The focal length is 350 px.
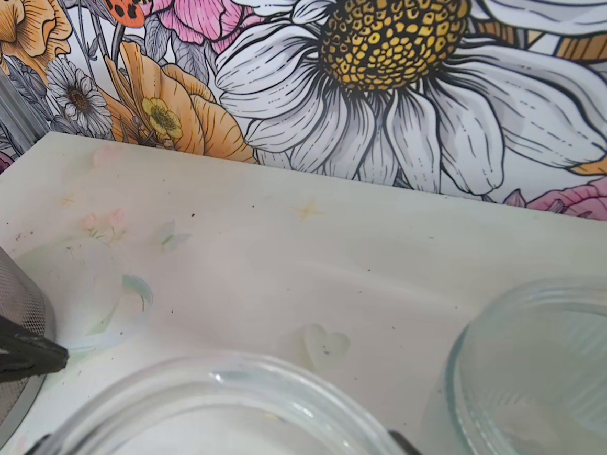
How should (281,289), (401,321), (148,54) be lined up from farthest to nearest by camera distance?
(148,54)
(281,289)
(401,321)

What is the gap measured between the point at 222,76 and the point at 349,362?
288 millimetres

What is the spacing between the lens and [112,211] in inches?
15.77

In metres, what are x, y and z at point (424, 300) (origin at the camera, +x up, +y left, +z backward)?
(-0.053, -0.088, -0.296)

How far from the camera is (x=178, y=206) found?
391 mm

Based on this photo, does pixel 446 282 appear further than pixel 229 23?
No

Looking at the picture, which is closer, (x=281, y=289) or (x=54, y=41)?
(x=281, y=289)

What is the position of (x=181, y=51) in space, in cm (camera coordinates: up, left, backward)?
(17.5, 13.1, -36.3)

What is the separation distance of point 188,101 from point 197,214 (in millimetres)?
132

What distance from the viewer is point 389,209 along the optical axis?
14.16 inches

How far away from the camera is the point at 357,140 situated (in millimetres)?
370

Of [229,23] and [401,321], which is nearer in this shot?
[401,321]

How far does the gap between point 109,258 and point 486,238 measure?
1.175 feet

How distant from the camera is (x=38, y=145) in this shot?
0.529 m

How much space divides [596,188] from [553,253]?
0.194ft

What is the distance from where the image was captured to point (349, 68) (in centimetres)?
32.2

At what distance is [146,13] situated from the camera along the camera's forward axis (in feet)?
1.133

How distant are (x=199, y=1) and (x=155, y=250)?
228 millimetres

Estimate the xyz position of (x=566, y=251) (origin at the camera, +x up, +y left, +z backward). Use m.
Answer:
(-0.018, -0.188, -0.316)

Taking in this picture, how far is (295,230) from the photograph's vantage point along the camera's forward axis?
0.352 metres

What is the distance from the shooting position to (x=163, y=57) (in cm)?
37.7

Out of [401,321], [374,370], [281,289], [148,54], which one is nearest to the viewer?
[374,370]

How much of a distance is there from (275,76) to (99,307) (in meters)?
0.274
